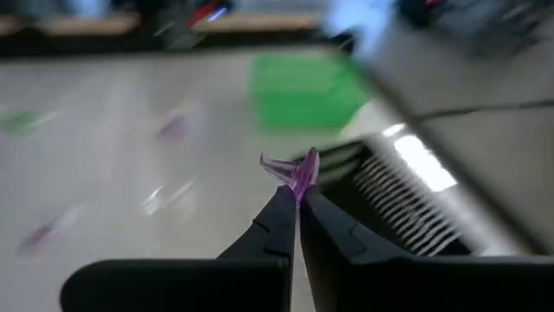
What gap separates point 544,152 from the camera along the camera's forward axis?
1.836 m

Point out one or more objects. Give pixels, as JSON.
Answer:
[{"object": "purple trinket", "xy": [298, 172]}]

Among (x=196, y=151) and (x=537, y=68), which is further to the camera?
(x=537, y=68)

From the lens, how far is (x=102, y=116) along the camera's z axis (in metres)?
0.382

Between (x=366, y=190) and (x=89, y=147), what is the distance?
33.3cm

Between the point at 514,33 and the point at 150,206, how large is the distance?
3681 millimetres

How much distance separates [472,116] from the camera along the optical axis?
6.755 feet

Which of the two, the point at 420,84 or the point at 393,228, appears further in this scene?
the point at 420,84

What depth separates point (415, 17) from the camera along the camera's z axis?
304.6 cm

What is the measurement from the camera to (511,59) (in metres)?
2.869

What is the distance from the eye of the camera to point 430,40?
3.017m

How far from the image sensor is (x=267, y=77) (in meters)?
0.439

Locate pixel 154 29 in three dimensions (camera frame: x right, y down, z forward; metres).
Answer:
(-0.217, -0.222, 0.502)

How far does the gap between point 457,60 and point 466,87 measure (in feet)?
1.749

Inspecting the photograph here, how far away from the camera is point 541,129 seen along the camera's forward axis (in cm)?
203.4

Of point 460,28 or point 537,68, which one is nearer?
point 537,68

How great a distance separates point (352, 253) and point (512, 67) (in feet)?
11.989

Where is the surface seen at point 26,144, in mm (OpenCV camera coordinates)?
(-297, -11, 332)
